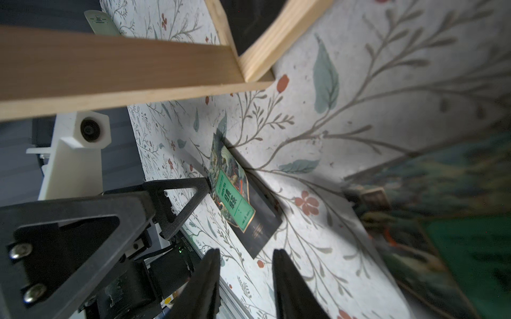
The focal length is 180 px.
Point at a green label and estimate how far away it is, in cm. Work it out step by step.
Pixel: (240, 209)
Edge pixels: (217, 180), (249, 222)
Span in the image = √((249 - 217)² + (222 - 180)²) = 53 px
Real span ≈ 4.8 cm
Depth = focal length · real span / span in the image = 180 · 4.8 / 53 = 16.3 cm
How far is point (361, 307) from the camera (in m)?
0.099
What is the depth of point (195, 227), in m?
0.285
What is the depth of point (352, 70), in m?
0.073
